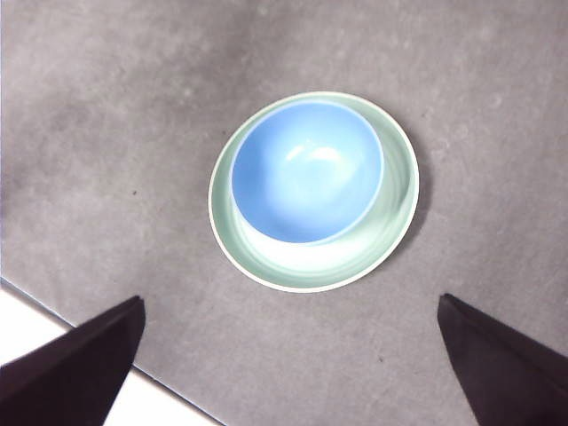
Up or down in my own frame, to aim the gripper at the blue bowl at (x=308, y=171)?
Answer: down
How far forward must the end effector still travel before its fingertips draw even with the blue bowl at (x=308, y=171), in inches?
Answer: ~11.4 inches
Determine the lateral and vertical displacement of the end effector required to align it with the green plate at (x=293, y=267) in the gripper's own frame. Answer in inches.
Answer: right by 0.1 inches and down by 4.5 inches
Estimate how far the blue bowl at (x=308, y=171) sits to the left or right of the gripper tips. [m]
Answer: right by 0.017 meters
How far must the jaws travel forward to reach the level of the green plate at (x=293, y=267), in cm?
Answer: ~22.9 centimeters
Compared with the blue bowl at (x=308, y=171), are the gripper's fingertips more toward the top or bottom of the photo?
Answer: bottom
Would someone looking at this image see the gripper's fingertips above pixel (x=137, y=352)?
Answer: yes
